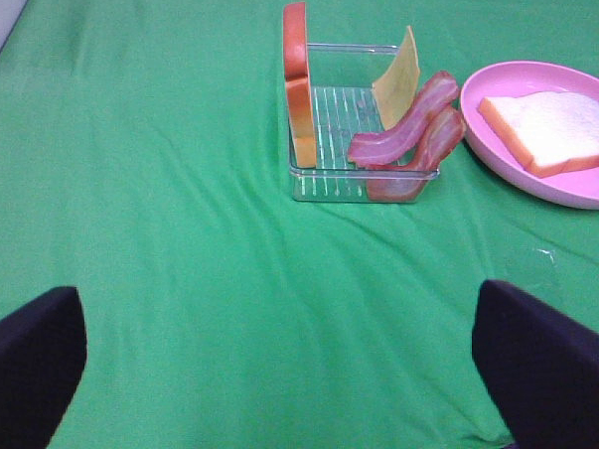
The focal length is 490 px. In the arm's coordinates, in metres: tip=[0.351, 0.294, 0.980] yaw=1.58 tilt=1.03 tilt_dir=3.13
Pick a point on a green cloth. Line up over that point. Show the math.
Green cloth: at (257, 319)
Spot straight below the gripper: below the image
Offset right in the image ≈ -0.002 m
Offset up in the image ≈ 0.108 m
Image right, in the arm's axes = (cos(yaw), sin(yaw)) = (cos(1.58), sin(1.58)) = (-0.009, 1.000)
Image up, in the arm's axes = (-sin(yaw), cos(yaw)) = (-1.000, -0.009)
Move = offset right × image right + offset up × image up = -0.002 × (-0.009, 1.000) + 0.108 × (-1.000, -0.009) = (-0.108, -0.003) m
Goal = tip + move = (0.351, 0.294) + (-0.108, -0.003) = (0.243, 0.291) m
Distance to move = √((-0.108)² + (-0.003)²) = 0.108 m
Lined up before moving (within 0.02 m)? 0.108 ≥ 0.02, so no
